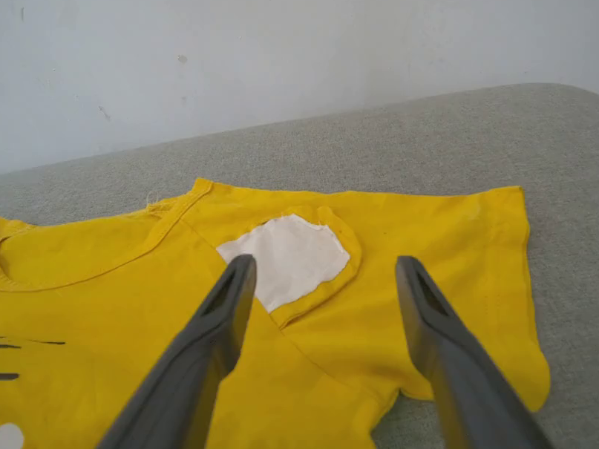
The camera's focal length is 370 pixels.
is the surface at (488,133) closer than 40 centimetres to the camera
yes
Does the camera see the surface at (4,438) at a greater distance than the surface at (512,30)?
no
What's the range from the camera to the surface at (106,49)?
It's 43.0 centimetres away.
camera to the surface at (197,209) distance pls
About 25.0 centimetres.
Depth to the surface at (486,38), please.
It's about 42.1 centimetres away.
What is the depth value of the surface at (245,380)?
It's roughly 15.9 centimetres from the lens.
